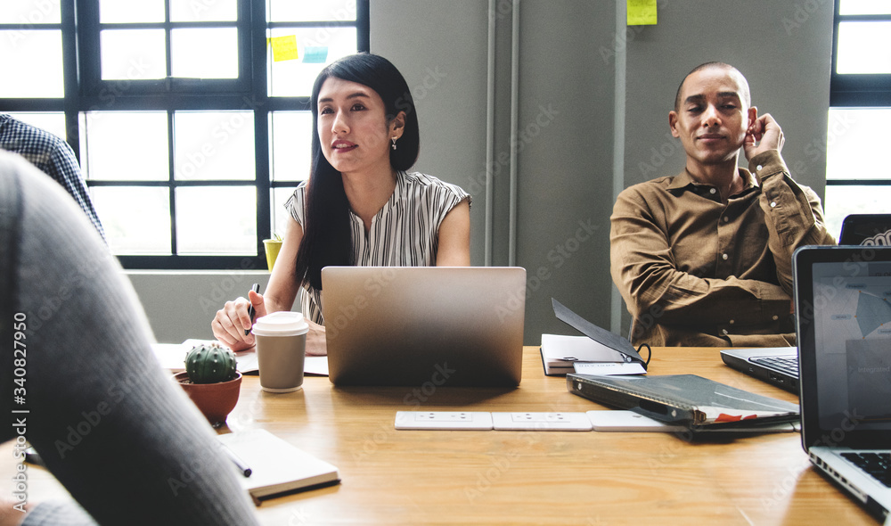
1. Not the pixel distance, the real one: how far is the open notebook located at (276, 464) from the silver laptop located at (423, 325)?
32 centimetres
2. How broad is the terracotta pot?
9 centimetres
3. width check, the plastic cup located at (281, 350) vs 10 centimetres: is it wider
Reply YES or NO.
NO
4. Please tell me how long the dark folder is.
33 centimetres
5. closest to cam between the silver laptop located at (423, 325) and the open notebook located at (276, 464)?
The open notebook
6. What size is the silver laptop located at (423, 325) along its longest edge?
30 centimetres
7. Along whichever side is longest, how long is the plastic cup located at (281, 350)?
13 centimetres
